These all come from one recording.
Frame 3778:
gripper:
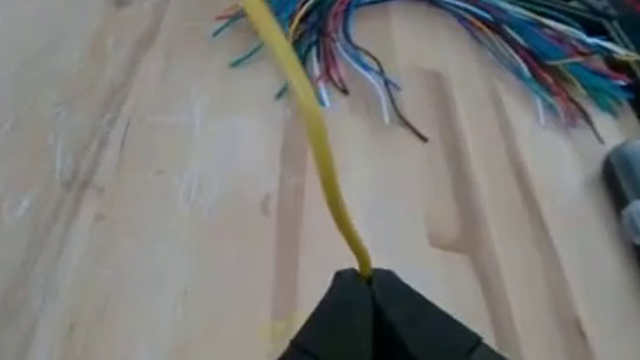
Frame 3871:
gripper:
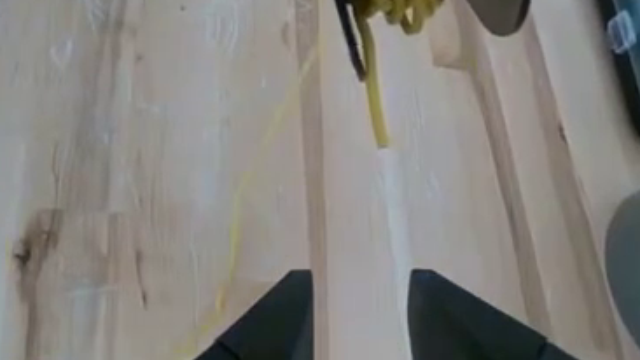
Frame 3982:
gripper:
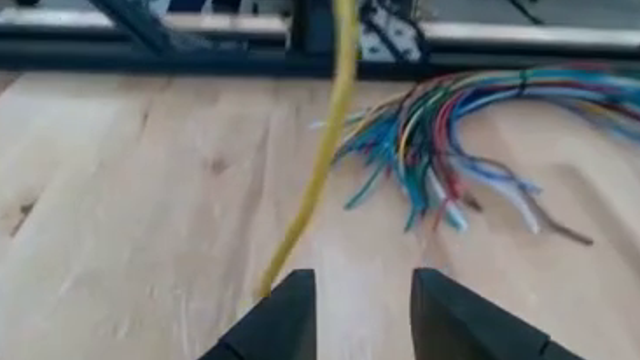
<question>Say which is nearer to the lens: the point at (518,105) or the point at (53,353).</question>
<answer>the point at (53,353)</answer>
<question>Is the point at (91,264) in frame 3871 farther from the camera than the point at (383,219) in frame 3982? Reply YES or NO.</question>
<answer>NO</answer>
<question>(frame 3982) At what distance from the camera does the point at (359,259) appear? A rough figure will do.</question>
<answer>29 cm</answer>
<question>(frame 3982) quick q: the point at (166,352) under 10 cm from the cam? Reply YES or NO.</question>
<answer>NO</answer>
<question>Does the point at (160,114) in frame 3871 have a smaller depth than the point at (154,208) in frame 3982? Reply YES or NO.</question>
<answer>YES</answer>
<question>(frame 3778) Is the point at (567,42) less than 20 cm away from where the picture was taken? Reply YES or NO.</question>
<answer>NO</answer>
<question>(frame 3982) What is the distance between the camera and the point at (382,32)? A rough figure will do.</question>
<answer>48 cm</answer>
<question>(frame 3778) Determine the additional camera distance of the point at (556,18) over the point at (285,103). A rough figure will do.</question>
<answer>17 cm</answer>
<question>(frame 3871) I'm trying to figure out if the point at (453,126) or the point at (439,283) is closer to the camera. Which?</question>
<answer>the point at (439,283)</answer>
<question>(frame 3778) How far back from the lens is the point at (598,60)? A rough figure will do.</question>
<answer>50 cm</answer>
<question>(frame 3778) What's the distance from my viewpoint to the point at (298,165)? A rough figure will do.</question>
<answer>32 cm</answer>
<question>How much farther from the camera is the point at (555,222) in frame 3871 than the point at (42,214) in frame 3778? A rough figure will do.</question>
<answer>7 cm</answer>
